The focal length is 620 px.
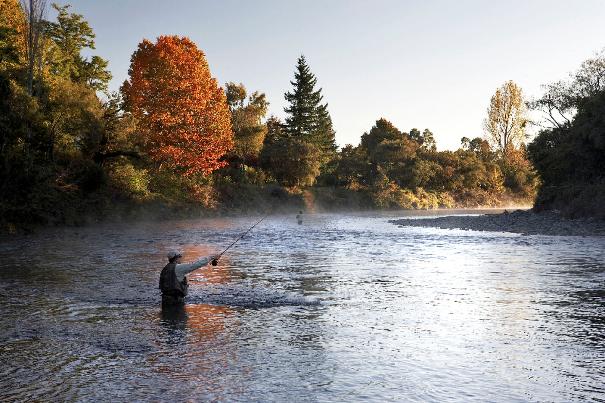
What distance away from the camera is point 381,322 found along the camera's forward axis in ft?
40.3

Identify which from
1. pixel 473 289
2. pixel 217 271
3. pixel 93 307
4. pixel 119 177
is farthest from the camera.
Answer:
pixel 119 177

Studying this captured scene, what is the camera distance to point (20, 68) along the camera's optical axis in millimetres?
46688

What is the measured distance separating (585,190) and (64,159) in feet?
133

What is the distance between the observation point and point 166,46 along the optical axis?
6000cm

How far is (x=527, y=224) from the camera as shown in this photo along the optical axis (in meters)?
44.4

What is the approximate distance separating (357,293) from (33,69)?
38.5 m

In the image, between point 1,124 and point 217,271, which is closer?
point 217,271

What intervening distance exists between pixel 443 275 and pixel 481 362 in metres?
10.5

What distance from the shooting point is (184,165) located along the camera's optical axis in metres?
60.1

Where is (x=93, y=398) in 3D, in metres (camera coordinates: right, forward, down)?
(-2.58, 7.58, 2.42)

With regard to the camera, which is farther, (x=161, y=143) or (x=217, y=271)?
(x=161, y=143)

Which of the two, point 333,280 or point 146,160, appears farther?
point 146,160

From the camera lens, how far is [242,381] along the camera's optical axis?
8.28m

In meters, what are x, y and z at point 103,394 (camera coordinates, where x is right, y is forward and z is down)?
(-2.49, 7.72, 2.42)

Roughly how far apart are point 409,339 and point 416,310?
9.46 feet

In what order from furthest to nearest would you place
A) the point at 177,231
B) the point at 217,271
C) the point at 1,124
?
the point at 177,231, the point at 1,124, the point at 217,271

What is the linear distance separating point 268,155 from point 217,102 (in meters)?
19.4

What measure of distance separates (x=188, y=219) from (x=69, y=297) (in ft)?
142

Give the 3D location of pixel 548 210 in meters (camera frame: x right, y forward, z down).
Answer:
(22.07, 55.19, 0.79)

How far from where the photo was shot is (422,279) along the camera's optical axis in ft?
61.3

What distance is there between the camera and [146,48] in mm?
65750

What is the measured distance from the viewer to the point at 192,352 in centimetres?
980
